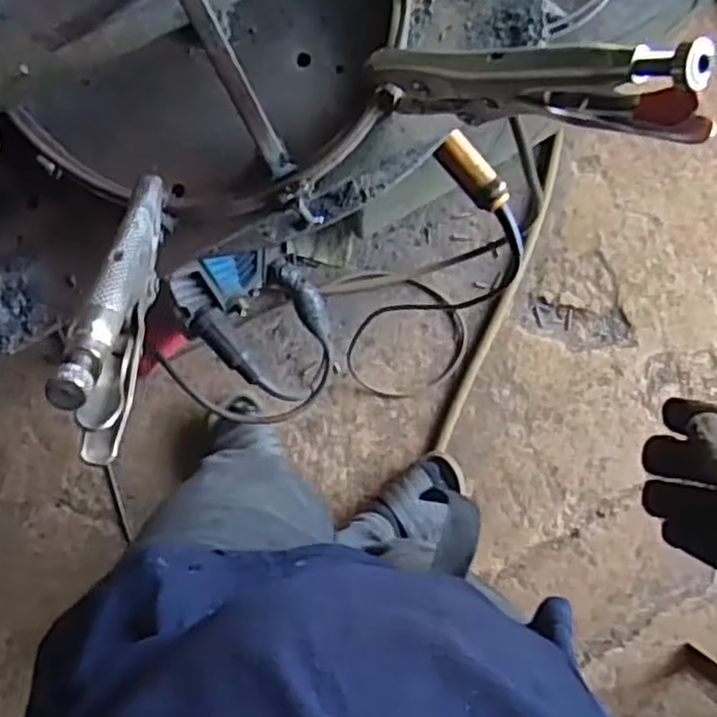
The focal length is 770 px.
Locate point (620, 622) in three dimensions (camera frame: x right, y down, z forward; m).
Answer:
(0.421, 0.424, 1.242)

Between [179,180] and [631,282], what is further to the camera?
[631,282]

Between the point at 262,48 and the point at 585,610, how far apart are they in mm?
1087

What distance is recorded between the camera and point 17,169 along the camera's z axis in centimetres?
40.6

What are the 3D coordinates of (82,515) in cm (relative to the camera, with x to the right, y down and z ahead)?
(-43.7, 24.8, 123.1)

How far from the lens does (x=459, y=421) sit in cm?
124.2

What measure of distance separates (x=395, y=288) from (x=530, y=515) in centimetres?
42.4

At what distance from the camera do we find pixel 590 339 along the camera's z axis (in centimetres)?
125.5

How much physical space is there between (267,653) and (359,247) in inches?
39.43

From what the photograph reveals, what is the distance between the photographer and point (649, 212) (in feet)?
4.14

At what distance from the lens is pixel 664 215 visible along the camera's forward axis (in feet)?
4.14

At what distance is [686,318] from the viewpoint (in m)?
1.26

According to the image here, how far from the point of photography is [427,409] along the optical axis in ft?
4.10

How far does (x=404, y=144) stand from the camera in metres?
0.42

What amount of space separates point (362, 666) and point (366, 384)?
96.9 cm

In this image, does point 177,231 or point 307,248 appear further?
point 307,248

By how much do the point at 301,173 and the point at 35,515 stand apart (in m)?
1.02

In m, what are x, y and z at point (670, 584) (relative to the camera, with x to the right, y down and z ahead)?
(0.500, 0.362, 1.236)

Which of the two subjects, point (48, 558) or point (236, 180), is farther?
point (48, 558)

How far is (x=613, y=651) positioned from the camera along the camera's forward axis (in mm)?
1237

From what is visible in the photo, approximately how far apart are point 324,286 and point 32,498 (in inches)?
22.41
